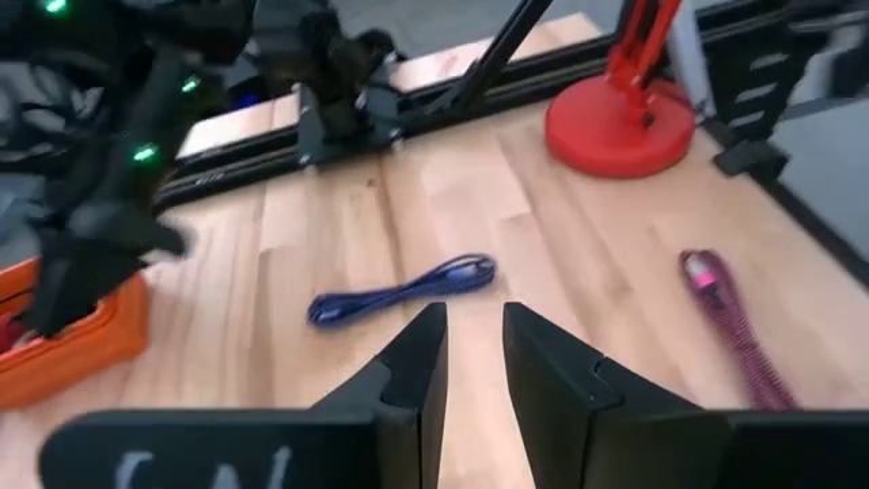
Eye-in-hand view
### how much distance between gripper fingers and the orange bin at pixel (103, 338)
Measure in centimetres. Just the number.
39.7

